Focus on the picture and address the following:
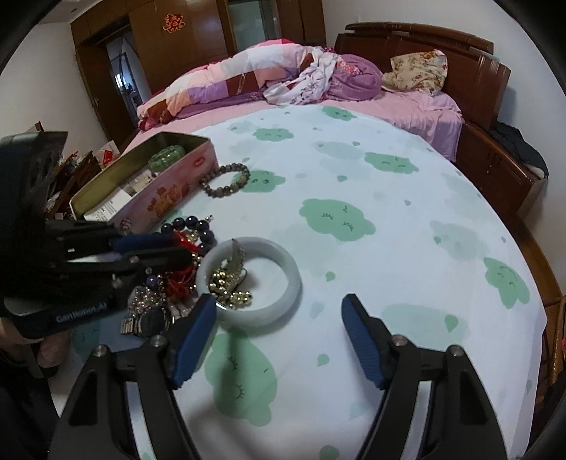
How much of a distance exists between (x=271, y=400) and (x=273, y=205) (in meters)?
0.166

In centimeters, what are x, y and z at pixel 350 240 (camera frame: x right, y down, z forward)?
(6.0, -0.1, 16.8)

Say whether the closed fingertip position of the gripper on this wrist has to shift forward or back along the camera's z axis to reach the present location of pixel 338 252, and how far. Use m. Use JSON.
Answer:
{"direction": "forward", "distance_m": 0.034}

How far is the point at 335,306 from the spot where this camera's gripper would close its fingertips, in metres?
0.040

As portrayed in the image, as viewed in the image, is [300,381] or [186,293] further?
[186,293]

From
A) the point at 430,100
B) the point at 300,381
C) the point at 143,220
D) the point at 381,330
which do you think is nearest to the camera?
the point at 381,330

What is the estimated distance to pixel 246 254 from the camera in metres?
0.176

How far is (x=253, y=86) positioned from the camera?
877mm

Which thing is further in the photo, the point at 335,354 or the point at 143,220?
the point at 143,220

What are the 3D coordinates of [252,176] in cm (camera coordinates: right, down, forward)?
(-2.8, -7.7, 24.6)

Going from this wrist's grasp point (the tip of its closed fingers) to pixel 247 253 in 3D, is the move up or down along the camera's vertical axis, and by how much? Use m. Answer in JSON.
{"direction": "up", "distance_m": 0.027}

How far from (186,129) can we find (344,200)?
910 millimetres

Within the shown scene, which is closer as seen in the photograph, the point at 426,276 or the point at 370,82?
the point at 426,276

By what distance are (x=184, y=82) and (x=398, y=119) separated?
1097 mm

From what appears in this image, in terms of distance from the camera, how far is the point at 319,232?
178 millimetres

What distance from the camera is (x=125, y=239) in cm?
13.3

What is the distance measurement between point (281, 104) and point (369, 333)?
991 millimetres

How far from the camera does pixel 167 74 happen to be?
200.1cm

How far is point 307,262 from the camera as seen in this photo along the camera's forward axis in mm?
162

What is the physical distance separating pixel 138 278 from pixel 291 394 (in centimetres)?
11.4

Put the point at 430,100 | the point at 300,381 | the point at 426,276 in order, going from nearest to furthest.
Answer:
the point at 300,381, the point at 426,276, the point at 430,100

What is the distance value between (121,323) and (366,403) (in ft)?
0.644

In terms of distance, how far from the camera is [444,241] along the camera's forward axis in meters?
0.146

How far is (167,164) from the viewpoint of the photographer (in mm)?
269

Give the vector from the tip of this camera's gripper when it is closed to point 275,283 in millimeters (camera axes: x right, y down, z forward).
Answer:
(-2, -6, 27)

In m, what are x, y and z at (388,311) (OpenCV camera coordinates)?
(0.075, 0.046, 0.126)

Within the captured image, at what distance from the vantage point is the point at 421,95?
78.0 centimetres
